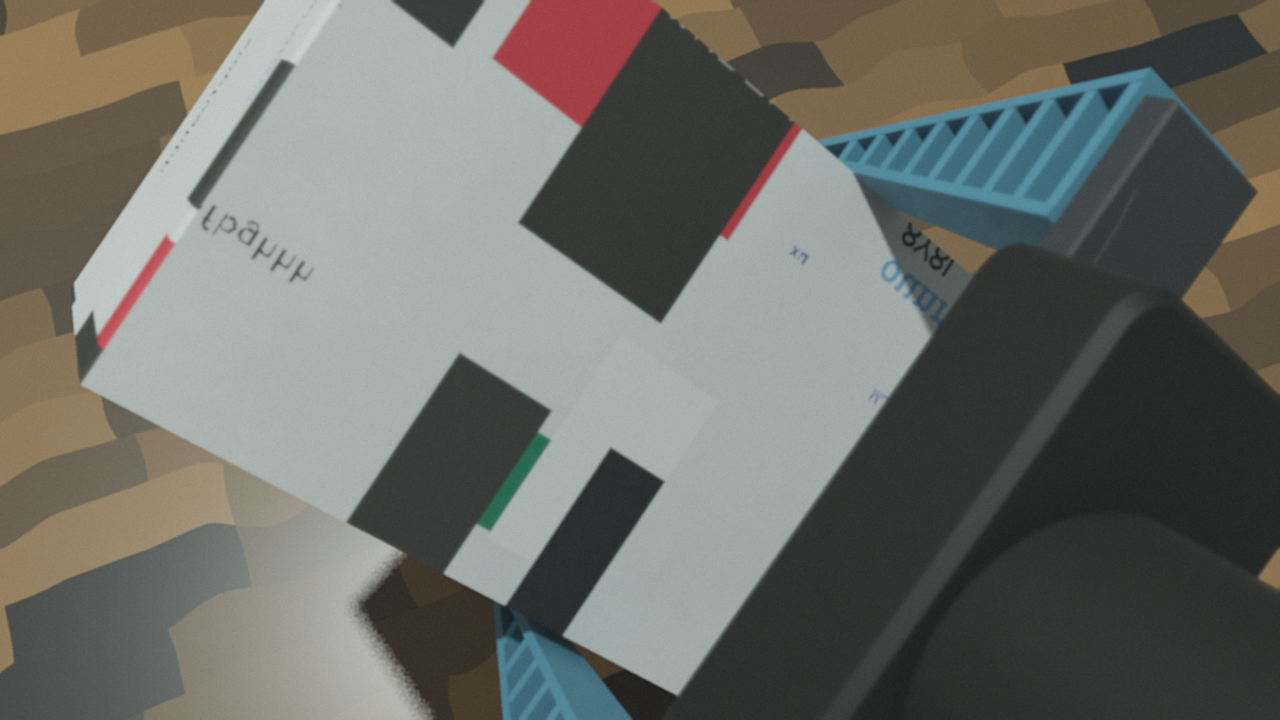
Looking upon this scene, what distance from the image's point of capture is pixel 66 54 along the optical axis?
1.364 ft

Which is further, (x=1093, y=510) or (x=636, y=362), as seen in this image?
(x=636, y=362)

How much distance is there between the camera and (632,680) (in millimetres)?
343

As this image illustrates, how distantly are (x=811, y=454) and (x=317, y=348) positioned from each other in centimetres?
8.6

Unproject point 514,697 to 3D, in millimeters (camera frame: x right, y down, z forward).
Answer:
(-20, 53, 205)

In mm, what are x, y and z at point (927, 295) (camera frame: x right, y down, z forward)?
(49, -11, 223)

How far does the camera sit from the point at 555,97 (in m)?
0.187

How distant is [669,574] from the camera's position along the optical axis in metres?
0.216

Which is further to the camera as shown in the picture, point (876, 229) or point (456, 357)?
point (876, 229)

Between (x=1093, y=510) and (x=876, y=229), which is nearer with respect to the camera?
(x=1093, y=510)

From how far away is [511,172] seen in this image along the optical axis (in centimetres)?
18.7

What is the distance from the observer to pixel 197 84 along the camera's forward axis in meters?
0.411

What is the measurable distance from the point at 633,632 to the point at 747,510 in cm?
2.8

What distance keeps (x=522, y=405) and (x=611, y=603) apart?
0.039 meters

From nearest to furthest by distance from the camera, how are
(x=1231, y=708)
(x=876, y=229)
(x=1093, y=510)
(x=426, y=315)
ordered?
(x=1231, y=708), (x=1093, y=510), (x=426, y=315), (x=876, y=229)

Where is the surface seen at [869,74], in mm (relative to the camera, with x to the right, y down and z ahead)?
(73, -90, 410)

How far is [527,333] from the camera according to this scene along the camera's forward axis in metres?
0.194

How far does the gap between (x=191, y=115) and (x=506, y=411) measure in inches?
3.02

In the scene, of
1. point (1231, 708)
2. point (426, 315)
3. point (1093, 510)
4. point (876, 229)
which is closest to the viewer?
point (1231, 708)

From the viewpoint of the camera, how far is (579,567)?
8.20 inches

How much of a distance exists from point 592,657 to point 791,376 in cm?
15.5

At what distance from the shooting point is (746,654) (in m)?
0.146
